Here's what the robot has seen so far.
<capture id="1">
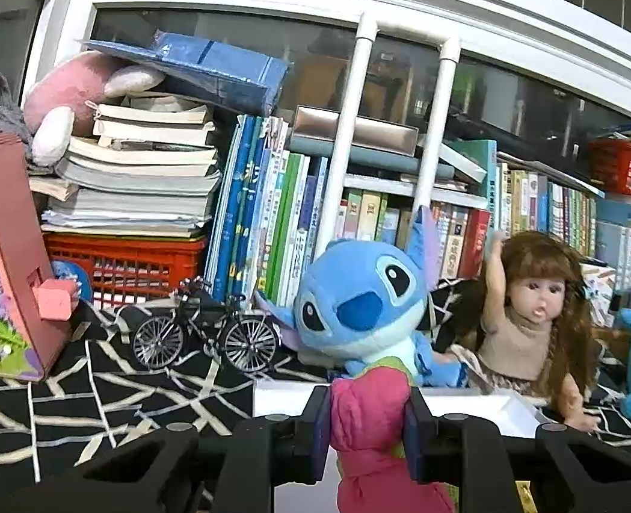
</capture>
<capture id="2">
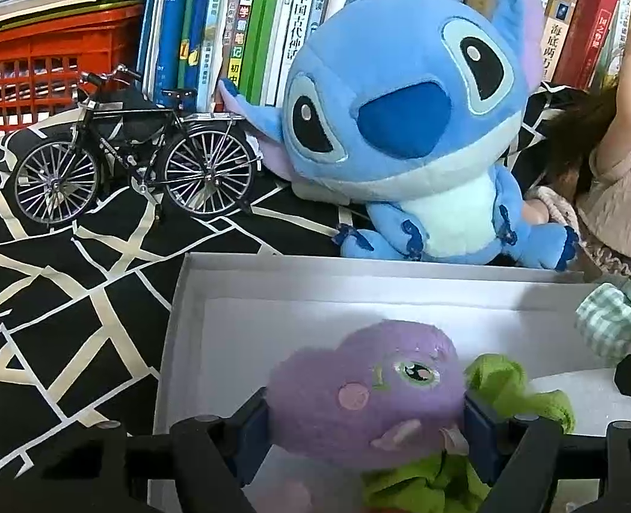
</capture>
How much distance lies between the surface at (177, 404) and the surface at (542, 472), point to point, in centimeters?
Roughly 14.0 cm.
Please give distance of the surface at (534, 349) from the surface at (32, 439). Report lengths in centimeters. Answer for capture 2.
Roughly 27.1 cm.
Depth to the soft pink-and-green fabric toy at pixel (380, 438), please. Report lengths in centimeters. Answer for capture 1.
About 12.4 cm from the camera.
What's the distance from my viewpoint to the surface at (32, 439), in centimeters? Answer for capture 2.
About 16.0 cm.
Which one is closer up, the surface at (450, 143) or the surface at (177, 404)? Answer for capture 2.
I'd say the surface at (177, 404).
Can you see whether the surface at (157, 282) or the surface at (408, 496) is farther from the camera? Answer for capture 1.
The surface at (157, 282), by depth.
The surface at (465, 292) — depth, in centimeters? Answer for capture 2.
I'd estimate 25.5 cm.
